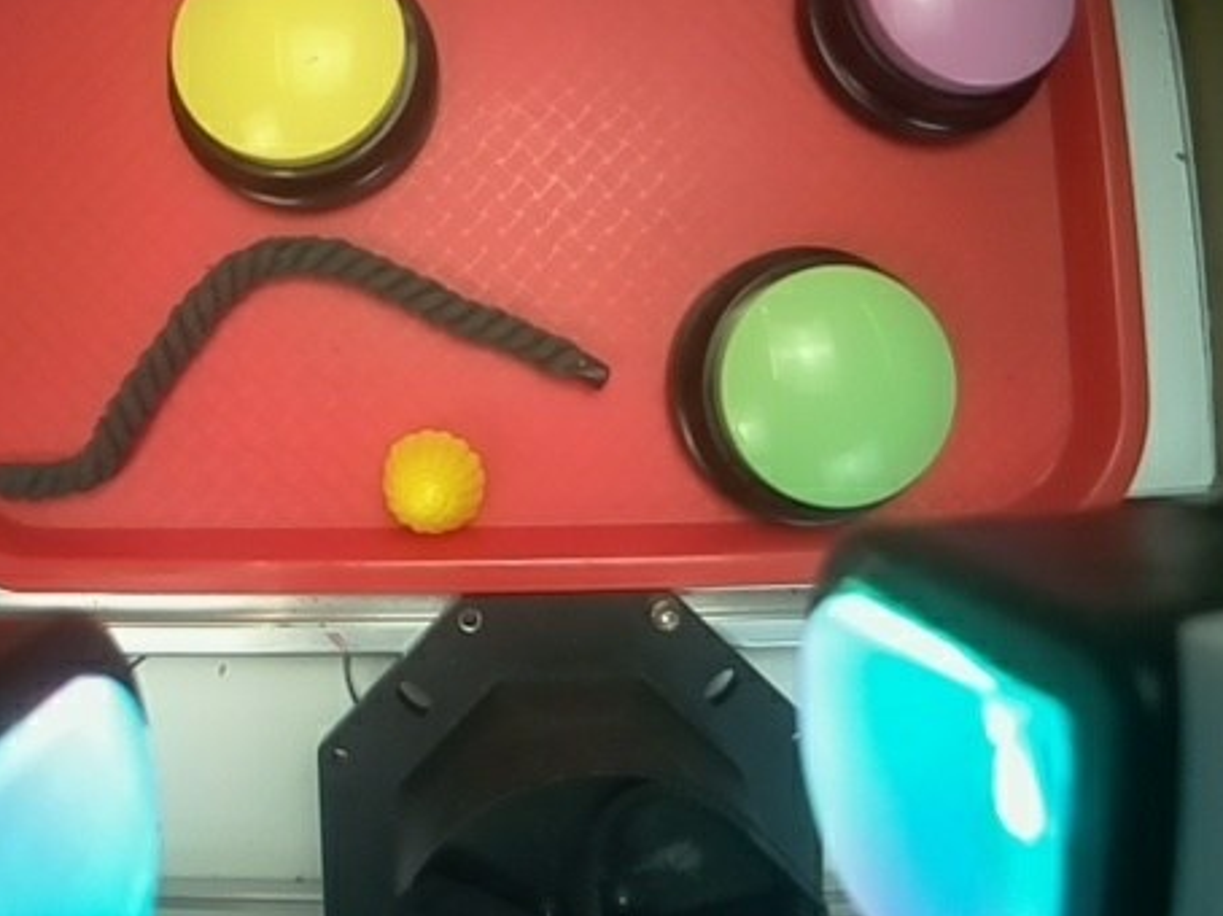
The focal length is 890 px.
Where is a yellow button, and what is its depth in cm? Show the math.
Location: (292, 28)
Edge pixels: (171, 51), (408, 51)
Size in the image = 408 − 171 = 237 px
Real size ≈ 7.0 cm
Depth = focal length × real size ÷ size in the image = 890 × 7.0 ÷ 237 = 26.3 cm
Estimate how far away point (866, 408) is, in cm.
24.4
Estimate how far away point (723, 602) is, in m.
0.284
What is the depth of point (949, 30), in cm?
26.5
